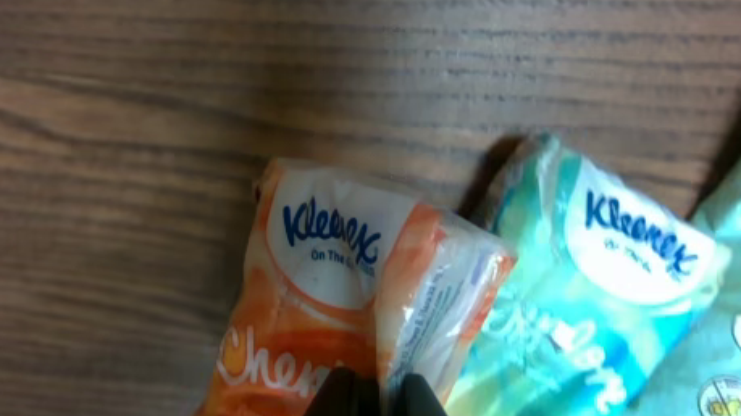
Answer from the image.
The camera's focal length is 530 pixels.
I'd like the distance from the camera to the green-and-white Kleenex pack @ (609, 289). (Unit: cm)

11 centimeters.

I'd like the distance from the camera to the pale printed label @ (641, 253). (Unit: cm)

11 centimeters.

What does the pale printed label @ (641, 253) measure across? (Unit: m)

0.02 meters.

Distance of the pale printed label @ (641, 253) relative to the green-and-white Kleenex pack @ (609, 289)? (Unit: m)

0.01 meters.

